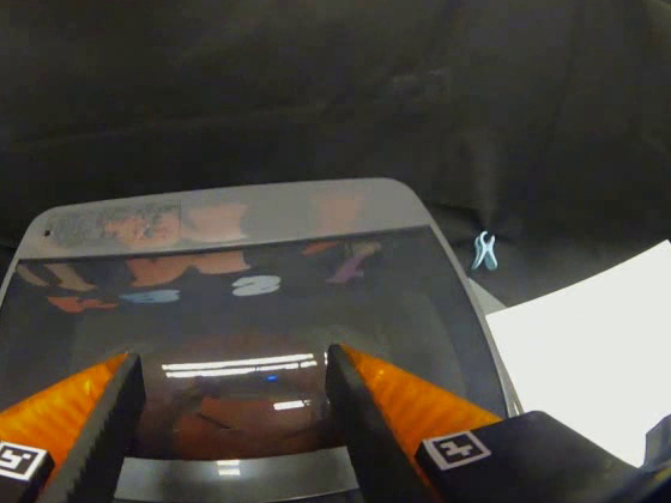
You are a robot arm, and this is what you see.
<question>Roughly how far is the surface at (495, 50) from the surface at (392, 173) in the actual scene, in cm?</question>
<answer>approx 44 cm</answer>
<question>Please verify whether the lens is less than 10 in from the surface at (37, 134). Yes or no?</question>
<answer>no</answer>
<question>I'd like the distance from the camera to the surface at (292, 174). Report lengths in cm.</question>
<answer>Approximately 82 cm.</answer>
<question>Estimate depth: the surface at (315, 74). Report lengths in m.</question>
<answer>Roughly 0.66 m from the viewpoint.</answer>
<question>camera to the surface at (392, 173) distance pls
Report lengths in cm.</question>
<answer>It's 92 cm away.</answer>
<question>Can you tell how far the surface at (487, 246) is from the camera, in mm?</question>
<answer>Looks like 1293 mm.</answer>
